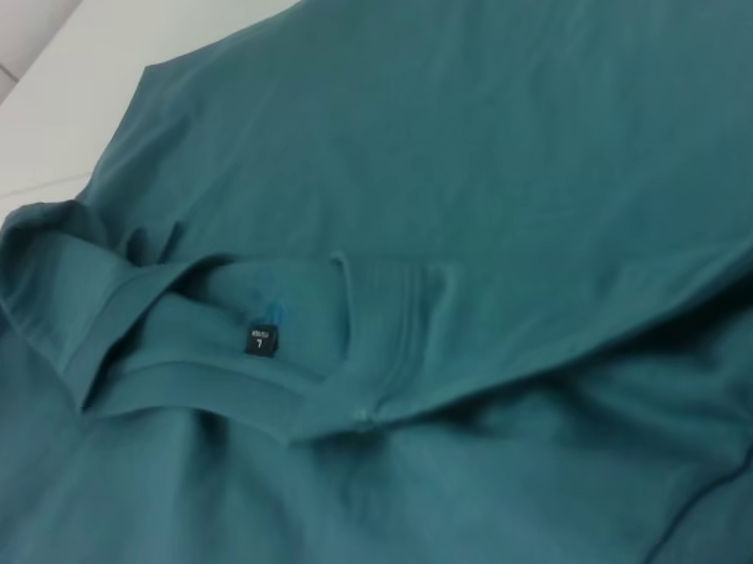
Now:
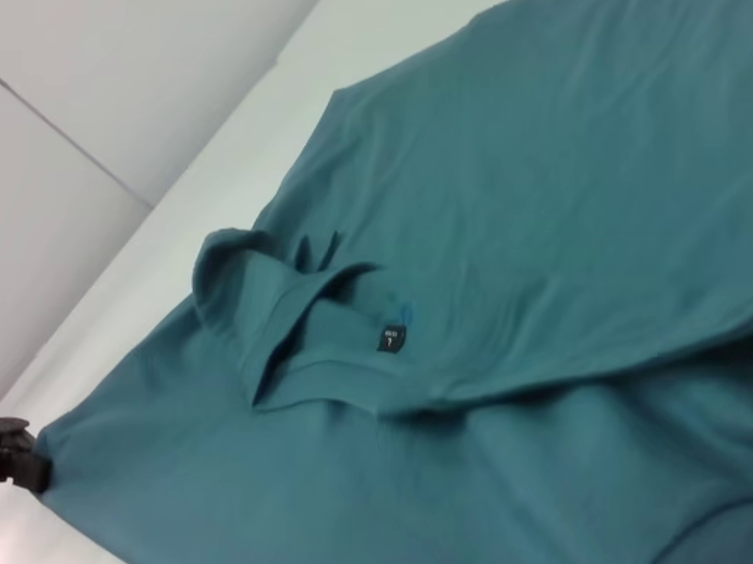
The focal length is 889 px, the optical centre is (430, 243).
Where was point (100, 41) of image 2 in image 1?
out of view
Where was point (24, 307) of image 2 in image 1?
out of view
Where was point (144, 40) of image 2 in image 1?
out of view
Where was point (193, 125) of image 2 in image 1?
out of view
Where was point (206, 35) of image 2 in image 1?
out of view
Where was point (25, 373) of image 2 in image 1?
out of view
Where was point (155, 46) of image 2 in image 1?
out of view
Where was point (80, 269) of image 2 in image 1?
out of view
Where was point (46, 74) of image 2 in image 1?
out of view
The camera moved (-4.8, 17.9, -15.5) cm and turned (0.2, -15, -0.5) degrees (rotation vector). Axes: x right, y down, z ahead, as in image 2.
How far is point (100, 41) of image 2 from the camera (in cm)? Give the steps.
Same point in image 1: out of view, so can't triangulate
Estimated depth ≈ 98.9 cm
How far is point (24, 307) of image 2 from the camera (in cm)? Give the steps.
Same point in image 1: out of view, so can't triangulate
Estimated depth ≈ 92.8 cm
